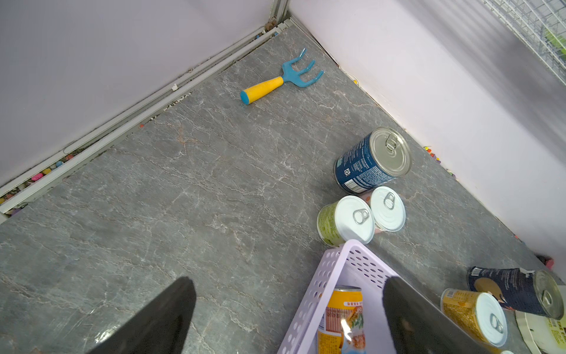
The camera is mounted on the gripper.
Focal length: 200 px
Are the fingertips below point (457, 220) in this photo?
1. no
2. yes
2.
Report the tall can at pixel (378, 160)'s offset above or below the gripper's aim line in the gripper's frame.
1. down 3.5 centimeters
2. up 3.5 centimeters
1.
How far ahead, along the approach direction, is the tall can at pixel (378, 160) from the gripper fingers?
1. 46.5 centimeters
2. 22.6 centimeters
2.
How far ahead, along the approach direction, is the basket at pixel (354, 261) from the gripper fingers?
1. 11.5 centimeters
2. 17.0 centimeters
2.
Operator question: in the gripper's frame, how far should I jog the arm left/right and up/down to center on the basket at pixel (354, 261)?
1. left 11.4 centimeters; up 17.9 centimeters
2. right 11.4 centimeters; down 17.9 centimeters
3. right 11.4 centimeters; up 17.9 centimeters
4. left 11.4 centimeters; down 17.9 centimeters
2.
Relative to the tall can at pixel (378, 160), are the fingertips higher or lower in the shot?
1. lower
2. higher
1.
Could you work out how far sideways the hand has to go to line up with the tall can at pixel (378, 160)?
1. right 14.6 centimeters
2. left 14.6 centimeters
1.
